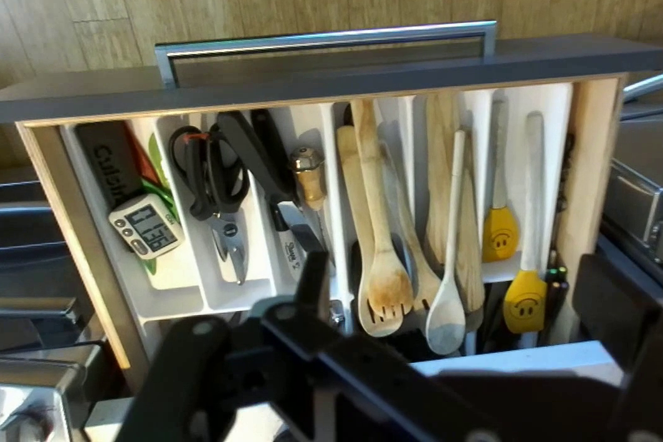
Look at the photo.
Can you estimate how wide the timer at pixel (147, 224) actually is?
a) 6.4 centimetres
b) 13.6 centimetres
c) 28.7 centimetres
a
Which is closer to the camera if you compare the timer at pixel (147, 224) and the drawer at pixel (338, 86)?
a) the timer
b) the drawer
b
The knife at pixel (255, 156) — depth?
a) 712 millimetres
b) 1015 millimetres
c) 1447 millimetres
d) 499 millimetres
d
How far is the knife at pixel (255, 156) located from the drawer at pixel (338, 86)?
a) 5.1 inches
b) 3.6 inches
a
